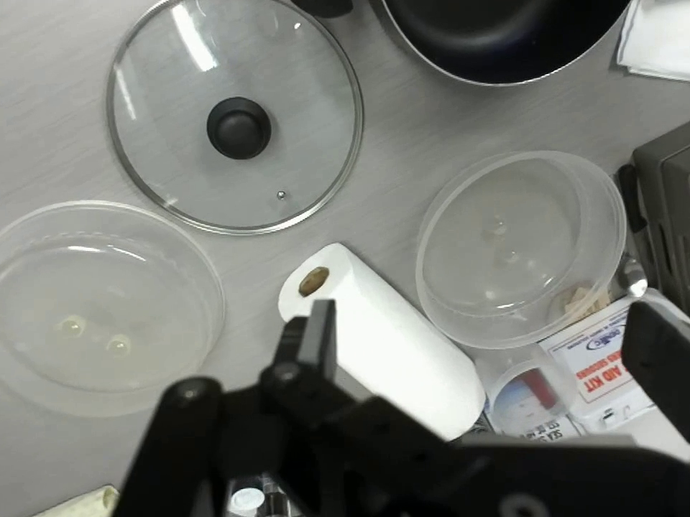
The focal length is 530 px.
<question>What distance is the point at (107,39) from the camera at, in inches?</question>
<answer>19.3 in.</answer>
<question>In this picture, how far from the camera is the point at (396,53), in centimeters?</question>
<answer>53.2 cm.</answer>
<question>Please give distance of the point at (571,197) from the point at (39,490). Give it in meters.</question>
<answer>0.799 m.</answer>
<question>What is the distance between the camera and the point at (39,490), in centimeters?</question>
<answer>74.1 cm.</answer>
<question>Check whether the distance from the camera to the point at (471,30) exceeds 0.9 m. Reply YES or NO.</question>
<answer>NO.</answer>
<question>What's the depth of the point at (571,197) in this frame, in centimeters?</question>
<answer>62.8 cm.</answer>
